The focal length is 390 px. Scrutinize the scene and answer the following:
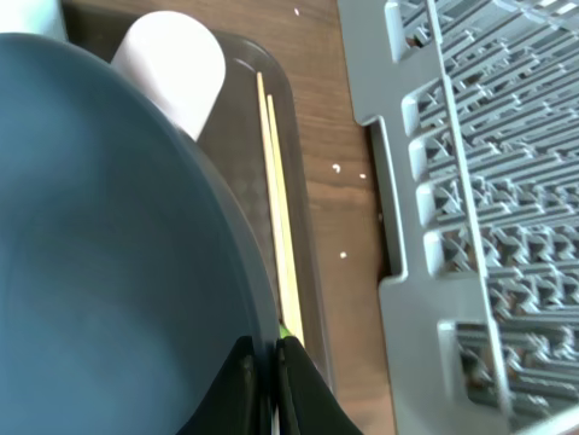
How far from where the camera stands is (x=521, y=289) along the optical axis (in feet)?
1.45

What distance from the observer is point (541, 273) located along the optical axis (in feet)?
1.53

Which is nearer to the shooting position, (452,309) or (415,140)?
(452,309)

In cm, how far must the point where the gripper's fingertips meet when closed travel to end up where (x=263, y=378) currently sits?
1.4

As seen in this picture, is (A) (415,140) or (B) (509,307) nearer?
(A) (415,140)

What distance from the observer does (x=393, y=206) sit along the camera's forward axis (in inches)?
13.91

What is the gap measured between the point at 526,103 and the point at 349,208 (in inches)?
8.56

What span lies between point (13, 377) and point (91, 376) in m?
0.03

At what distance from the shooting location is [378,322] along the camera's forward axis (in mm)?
358

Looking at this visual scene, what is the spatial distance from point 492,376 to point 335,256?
0.474ft

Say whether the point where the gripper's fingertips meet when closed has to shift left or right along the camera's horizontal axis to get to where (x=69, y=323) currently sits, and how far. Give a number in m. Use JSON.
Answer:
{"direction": "left", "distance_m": 0.071}

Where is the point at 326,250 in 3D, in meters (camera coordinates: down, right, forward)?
(0.029, 0.031, 0.344)

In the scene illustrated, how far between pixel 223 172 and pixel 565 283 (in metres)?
0.45

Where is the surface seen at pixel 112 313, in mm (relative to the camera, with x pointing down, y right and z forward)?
(33, -60, 130)

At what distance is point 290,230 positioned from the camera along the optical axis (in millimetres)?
318

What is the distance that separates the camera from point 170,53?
210 mm

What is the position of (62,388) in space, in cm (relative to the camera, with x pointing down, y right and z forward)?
(6.0, -7.9, 13.1)

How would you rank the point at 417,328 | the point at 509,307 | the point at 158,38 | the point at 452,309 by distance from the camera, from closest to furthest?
the point at 158,38, the point at 452,309, the point at 417,328, the point at 509,307

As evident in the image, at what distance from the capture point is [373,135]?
38.5cm

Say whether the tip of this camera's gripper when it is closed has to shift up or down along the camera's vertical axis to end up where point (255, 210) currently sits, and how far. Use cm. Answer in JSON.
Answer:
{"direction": "up", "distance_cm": 3.9}

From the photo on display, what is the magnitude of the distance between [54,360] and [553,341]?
514 mm

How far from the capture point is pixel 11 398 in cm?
13.2

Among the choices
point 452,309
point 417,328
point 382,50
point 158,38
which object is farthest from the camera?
point 382,50

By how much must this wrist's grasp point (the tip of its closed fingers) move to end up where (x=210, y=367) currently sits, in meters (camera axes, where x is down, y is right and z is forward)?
(0.011, -0.018, 0.022)

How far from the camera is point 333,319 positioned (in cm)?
33.3

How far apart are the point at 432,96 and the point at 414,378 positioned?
0.766 ft

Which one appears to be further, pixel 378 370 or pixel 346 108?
pixel 346 108
